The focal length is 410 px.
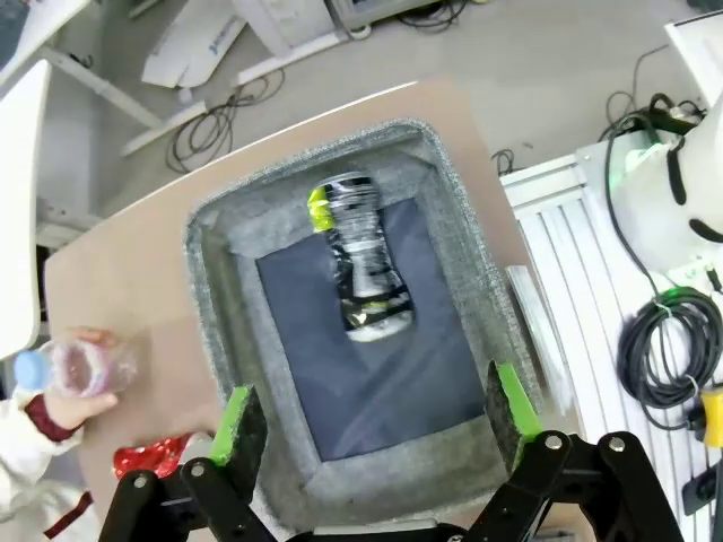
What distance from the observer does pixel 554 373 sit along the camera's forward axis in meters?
0.264

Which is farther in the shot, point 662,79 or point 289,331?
point 662,79

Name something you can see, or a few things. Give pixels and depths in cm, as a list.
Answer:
- Can basket [209, 271]: 32.8 cm

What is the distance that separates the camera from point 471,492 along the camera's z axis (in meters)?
0.260

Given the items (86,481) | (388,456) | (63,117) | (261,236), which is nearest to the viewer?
(388,456)

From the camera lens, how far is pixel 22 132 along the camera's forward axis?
0.552m

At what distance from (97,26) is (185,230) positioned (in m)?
2.676

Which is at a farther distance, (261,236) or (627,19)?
(627,19)

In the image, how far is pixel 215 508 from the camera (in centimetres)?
8.2

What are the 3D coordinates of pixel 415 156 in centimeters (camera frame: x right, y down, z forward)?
(4.5, -10.2, 33.5)

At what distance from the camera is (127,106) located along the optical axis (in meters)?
1.284

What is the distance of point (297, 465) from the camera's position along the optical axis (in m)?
0.342

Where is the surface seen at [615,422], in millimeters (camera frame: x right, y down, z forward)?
(317, 183, 422)

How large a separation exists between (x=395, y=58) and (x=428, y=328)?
1.363 metres

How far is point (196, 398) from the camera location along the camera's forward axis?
0.390 m

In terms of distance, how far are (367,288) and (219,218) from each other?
14.4cm

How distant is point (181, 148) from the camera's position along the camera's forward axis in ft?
5.021

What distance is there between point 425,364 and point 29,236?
24.69 inches
